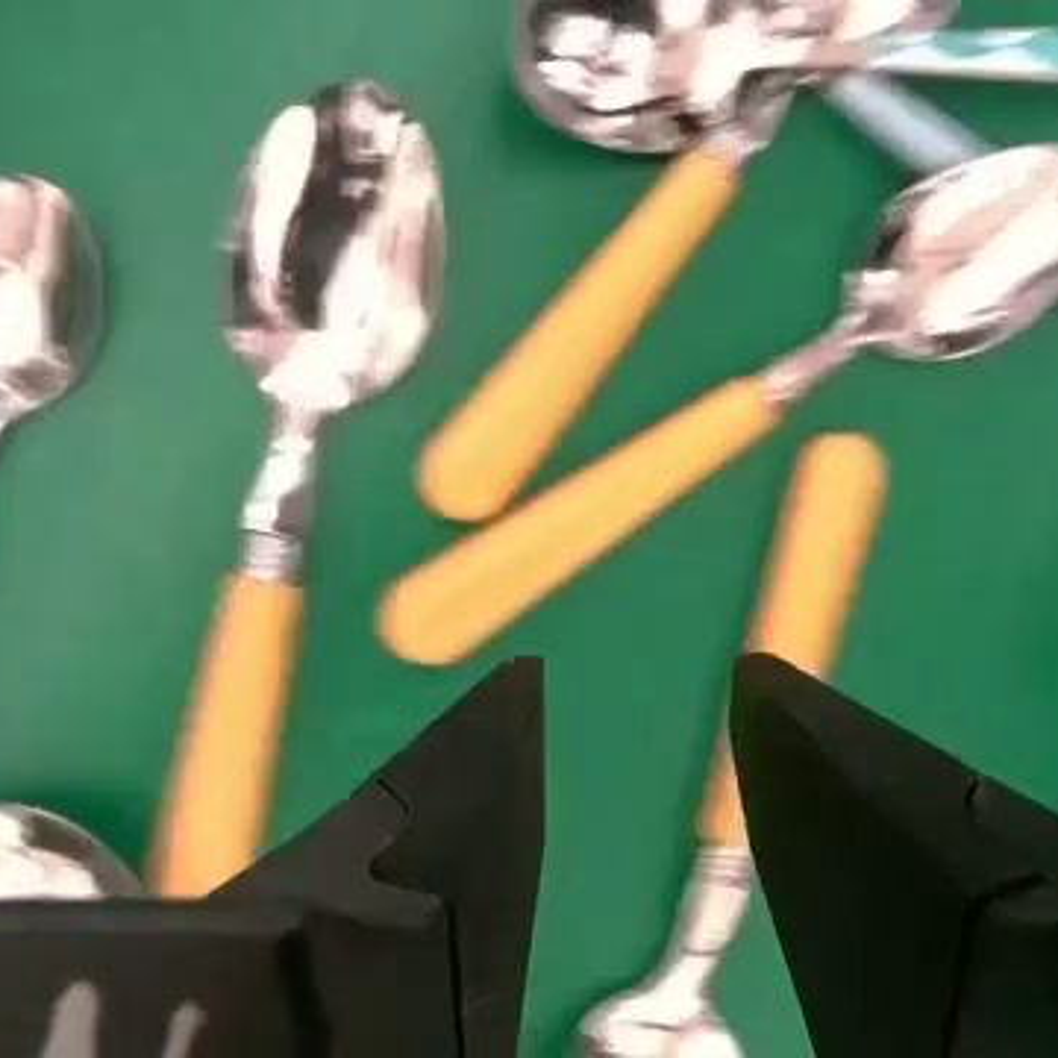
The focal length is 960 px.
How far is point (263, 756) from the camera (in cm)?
19.3
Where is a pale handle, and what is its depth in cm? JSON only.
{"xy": [489, 445], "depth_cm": 19.9}
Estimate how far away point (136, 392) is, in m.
0.19
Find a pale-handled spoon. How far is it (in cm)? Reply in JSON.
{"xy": [13, 312], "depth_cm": 17.5}
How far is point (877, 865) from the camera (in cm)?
6.9
